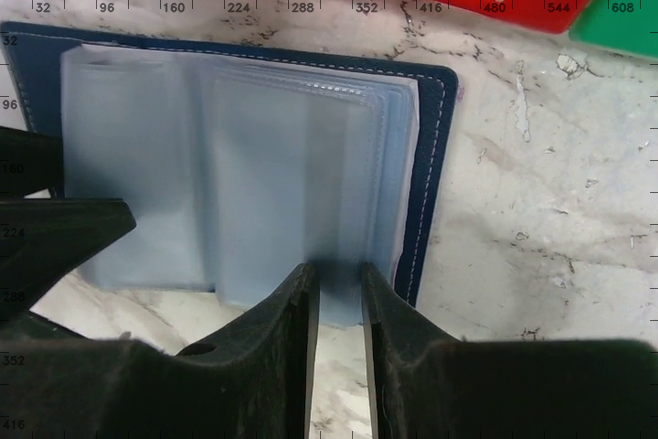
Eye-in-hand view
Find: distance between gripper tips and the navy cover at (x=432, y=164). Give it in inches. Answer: 2.1 in.
